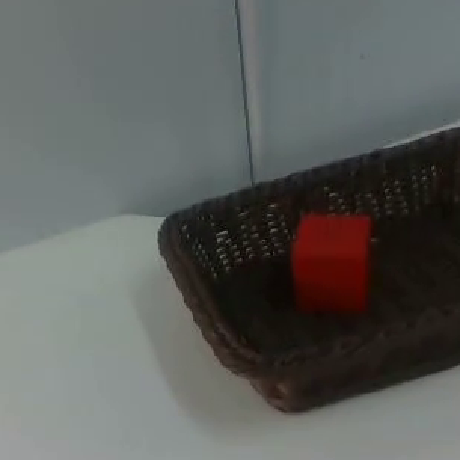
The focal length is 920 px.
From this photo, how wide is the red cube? ~5.1 centimetres.
